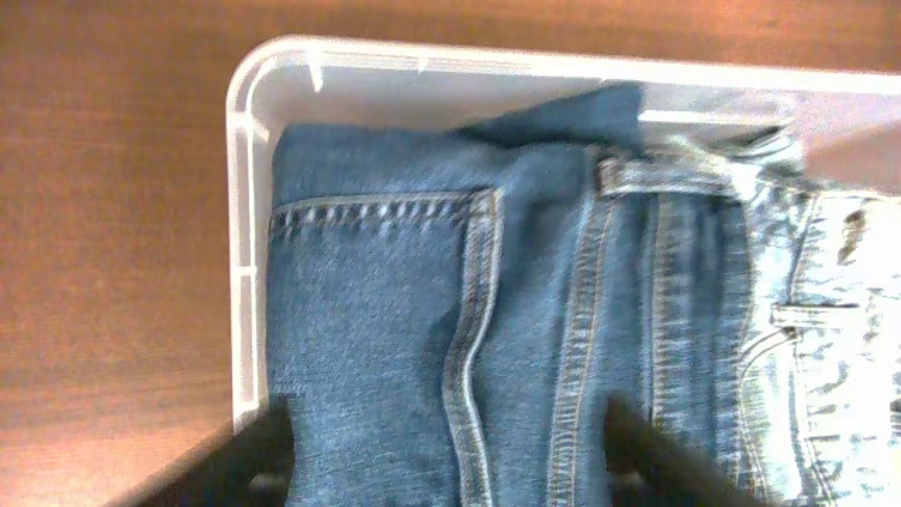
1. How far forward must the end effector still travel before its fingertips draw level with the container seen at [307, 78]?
0.125m from the fingertips.
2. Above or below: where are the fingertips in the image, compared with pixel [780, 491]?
The fingertips appear above pixel [780, 491] in the image.
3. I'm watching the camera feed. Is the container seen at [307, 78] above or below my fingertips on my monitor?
The container seen at [307, 78] appears above the fingertips in the 2D image.
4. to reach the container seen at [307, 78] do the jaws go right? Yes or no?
No.
